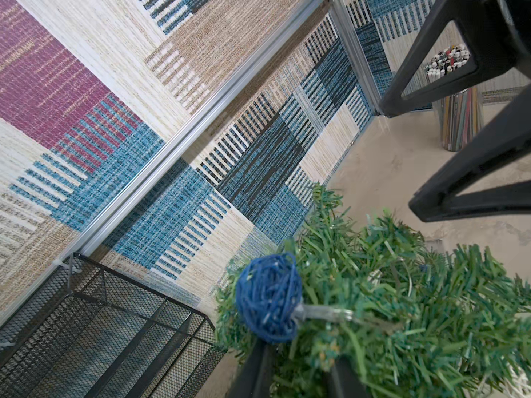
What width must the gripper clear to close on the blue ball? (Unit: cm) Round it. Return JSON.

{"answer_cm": 2}

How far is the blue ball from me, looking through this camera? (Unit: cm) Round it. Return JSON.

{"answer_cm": 9}

